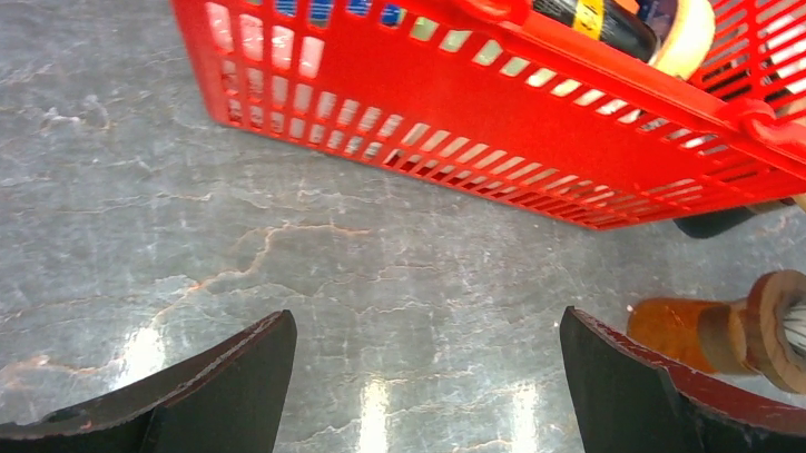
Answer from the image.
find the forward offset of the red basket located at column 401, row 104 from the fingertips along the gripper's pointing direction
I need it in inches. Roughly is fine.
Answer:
I'd say 7 inches.
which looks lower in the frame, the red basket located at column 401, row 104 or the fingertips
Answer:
In the frame, the fingertips appear lower than the red basket located at column 401, row 104.
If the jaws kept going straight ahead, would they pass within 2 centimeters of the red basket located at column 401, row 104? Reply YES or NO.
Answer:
NO
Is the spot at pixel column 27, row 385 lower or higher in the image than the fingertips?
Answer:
In the image, the spot at pixel column 27, row 385 appears lower than the fingertips.
